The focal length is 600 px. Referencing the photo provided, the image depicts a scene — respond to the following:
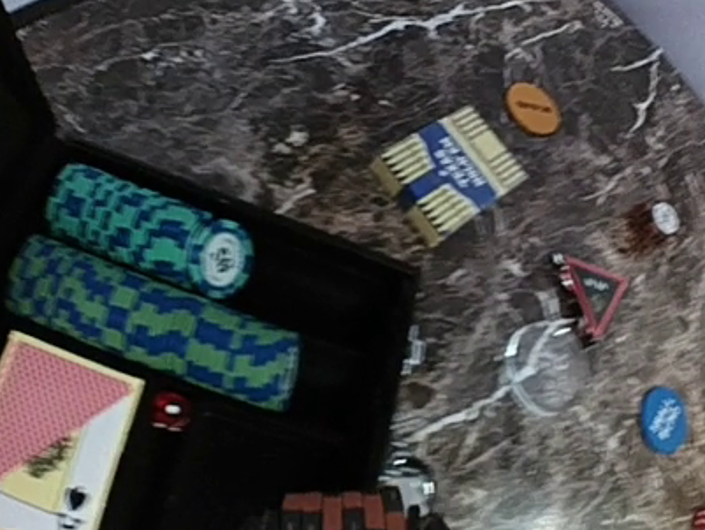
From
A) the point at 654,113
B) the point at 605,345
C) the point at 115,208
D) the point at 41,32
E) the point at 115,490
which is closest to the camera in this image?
the point at 115,490

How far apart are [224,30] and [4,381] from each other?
0.267 meters

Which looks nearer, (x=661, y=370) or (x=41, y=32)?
(x=41, y=32)

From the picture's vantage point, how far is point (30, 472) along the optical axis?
226 mm

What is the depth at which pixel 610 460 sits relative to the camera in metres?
0.362

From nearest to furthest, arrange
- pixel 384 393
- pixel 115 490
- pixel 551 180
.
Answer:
pixel 115 490 → pixel 384 393 → pixel 551 180

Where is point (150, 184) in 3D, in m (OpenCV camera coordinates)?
(-0.101, -0.040, 0.289)

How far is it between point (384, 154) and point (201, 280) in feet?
0.466

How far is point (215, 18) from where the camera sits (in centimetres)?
38.5

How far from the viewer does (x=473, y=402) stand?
34.4cm

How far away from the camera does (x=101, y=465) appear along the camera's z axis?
23.8 cm

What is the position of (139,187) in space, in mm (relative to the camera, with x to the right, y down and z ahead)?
(-106, -38, 286)

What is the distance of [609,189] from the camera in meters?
0.458

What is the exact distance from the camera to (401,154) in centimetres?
36.8

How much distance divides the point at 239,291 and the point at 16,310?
0.377 ft

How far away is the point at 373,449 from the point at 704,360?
0.312m

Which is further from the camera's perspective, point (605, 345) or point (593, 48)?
point (593, 48)

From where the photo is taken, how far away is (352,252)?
12.44 inches

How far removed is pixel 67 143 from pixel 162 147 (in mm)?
68

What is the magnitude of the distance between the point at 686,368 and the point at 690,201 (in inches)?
6.60

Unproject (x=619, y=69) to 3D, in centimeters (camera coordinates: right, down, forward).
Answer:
(26.6, -18.8, 53.6)

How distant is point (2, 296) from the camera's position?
0.242m

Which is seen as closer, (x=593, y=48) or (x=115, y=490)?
(x=115, y=490)
